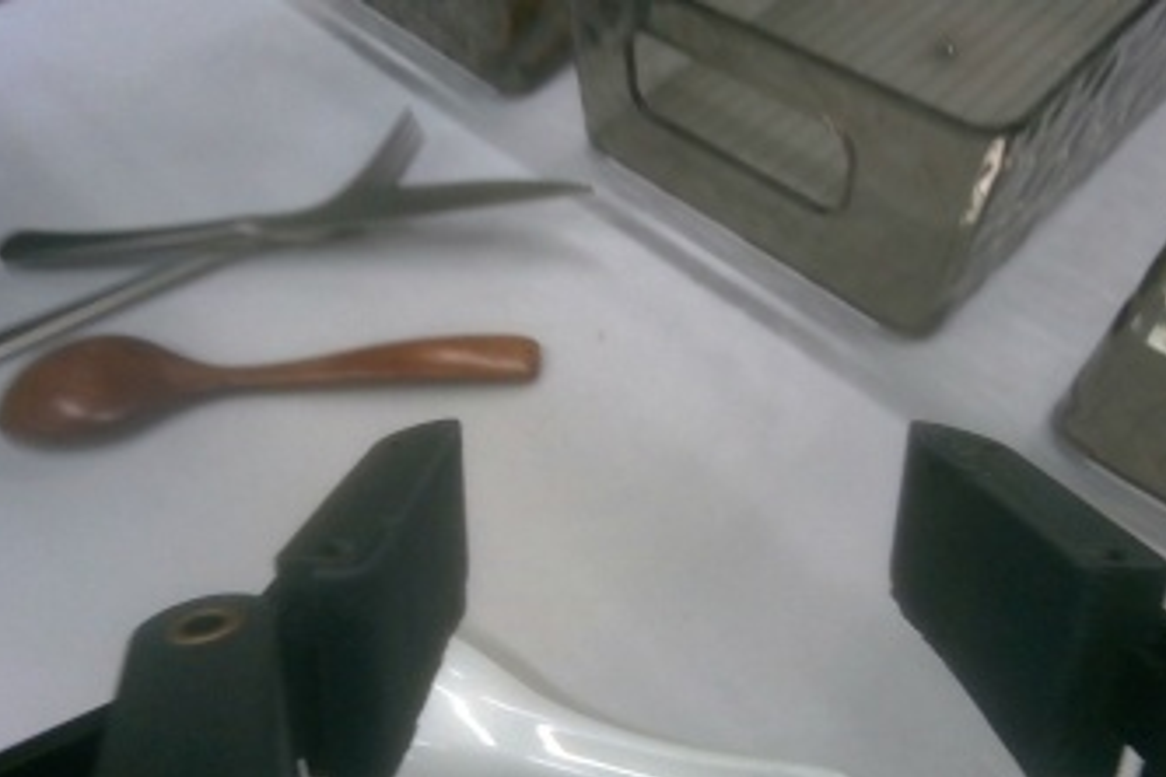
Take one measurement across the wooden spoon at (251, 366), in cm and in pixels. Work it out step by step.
Real span ≈ 15.2 cm
Endpoints: (2, 401), (477, 336)
Span in the image = sqrt((477 - 2)^2 + (401 - 336)^2) = 479 px
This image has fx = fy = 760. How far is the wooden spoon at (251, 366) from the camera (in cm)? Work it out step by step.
Distance = focal length * real span / span in the image = 760 * 15.2 / 479 = 24.1 cm
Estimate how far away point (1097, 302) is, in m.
0.232
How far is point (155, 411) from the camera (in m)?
0.245
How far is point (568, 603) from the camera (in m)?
0.199
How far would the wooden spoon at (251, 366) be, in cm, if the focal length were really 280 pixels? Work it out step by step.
Distance = focal length * real span / span in the image = 280 * 15.2 / 479 = 8.9 cm
